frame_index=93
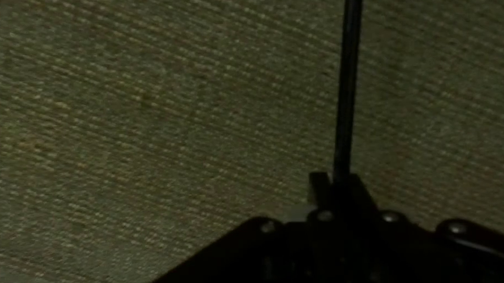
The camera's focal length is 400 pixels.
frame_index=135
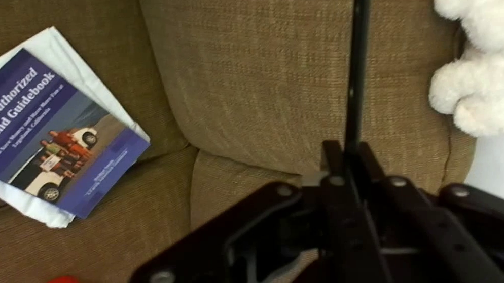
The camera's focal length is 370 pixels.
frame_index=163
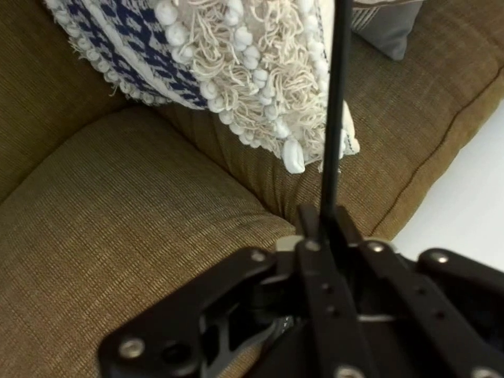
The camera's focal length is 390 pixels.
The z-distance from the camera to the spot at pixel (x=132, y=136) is 23.8 in.
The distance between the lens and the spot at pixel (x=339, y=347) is 3.0 in.
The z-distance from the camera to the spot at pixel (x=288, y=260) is 5.0 in.
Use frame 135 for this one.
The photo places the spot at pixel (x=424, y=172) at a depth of 19.2 in.
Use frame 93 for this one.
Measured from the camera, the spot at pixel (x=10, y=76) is 7.4 in away.
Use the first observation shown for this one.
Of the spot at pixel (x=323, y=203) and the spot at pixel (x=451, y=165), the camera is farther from the spot at pixel (x=451, y=165).
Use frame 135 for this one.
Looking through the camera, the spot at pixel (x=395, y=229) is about 4.4 in away.
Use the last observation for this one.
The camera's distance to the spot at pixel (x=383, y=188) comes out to 22.4 in.
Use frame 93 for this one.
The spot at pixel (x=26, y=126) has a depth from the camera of 7.6 in.
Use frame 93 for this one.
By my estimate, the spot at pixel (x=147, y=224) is 8.2 in from the camera.
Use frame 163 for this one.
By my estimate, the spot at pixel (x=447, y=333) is 3.2 in from the camera.
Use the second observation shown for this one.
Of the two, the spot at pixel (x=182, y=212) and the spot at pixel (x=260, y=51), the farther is the spot at pixel (x=182, y=212).
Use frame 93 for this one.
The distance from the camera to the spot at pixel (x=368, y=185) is 7.7 in.
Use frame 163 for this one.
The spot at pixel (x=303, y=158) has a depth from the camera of 15.6 in.
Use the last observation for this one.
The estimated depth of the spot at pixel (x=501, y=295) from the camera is 4.0 in.
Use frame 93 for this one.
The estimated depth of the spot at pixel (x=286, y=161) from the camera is 7.7 in.
